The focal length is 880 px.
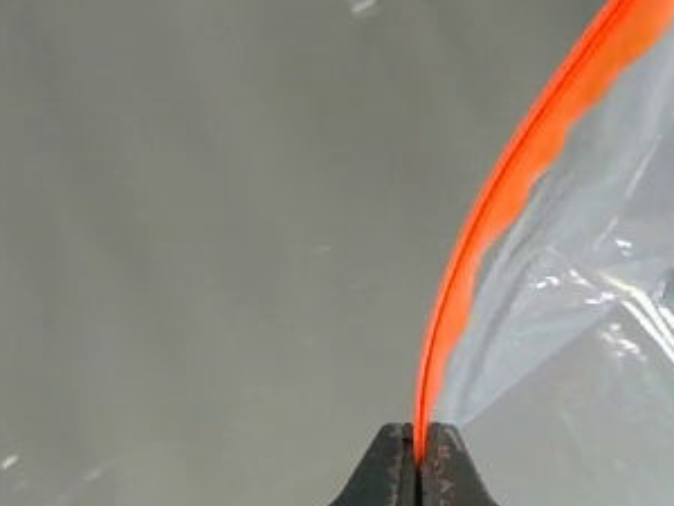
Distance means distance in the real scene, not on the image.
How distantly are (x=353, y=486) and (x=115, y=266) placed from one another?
5.59 inches

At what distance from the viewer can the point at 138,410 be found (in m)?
0.240

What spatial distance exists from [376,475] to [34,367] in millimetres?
144

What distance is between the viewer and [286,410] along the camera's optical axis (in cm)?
25.1

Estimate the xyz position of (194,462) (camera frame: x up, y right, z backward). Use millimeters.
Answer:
(-58, -39, -244)

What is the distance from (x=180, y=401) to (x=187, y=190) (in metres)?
0.057

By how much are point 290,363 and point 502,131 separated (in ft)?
0.308

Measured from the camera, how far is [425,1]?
0.848 ft

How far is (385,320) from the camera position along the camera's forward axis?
25.8 cm

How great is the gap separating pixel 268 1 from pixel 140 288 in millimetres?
85

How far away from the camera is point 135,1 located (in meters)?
0.238

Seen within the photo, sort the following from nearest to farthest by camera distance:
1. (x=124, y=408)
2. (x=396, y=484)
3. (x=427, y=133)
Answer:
(x=396, y=484)
(x=124, y=408)
(x=427, y=133)

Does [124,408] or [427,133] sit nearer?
[124,408]

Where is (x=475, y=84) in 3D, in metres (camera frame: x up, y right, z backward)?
(0.050, 0.041, -0.263)

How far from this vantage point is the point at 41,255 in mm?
233

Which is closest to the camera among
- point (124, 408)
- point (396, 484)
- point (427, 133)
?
point (396, 484)

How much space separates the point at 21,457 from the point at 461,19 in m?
0.173

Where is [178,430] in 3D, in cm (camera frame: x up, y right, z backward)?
(-4.9, -4.3, -24.3)

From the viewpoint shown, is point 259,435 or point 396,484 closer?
point 396,484

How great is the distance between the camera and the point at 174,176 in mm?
241

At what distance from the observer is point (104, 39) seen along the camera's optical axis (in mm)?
236

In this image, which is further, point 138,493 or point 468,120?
point 468,120

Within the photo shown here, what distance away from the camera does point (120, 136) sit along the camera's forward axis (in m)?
0.237
